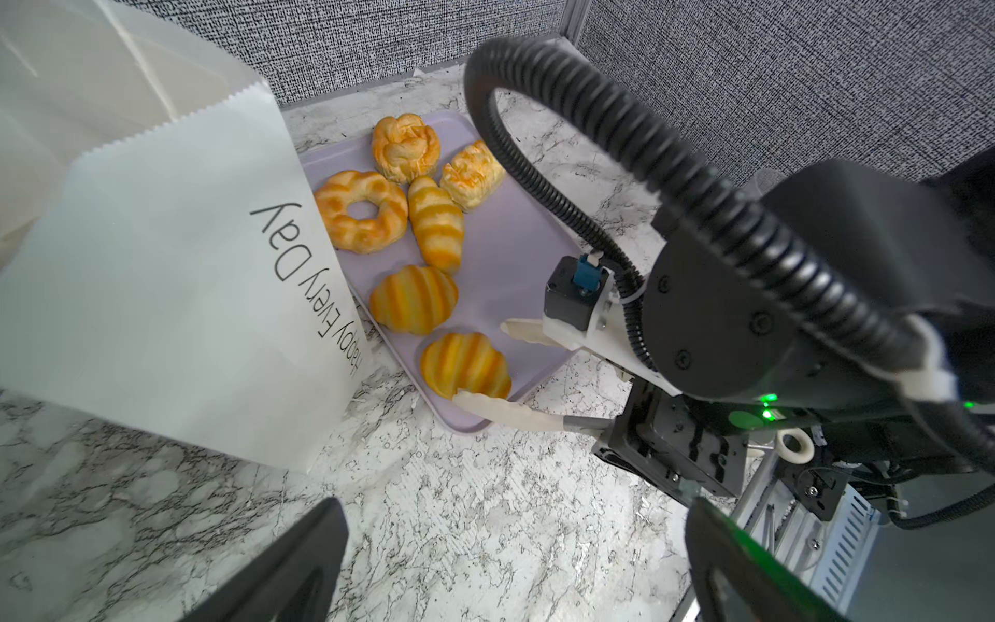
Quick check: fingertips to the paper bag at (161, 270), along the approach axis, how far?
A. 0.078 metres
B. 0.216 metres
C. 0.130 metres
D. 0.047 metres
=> D
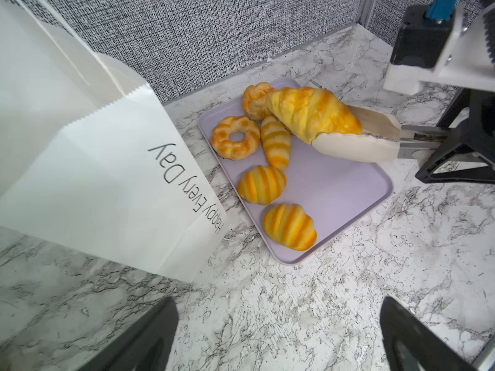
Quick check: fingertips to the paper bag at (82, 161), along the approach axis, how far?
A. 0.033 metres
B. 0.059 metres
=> B
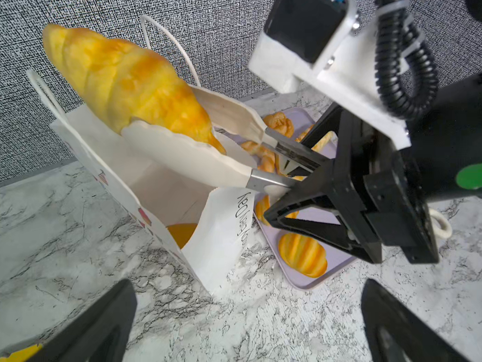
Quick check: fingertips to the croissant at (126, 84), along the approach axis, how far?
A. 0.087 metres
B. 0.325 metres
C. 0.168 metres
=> A
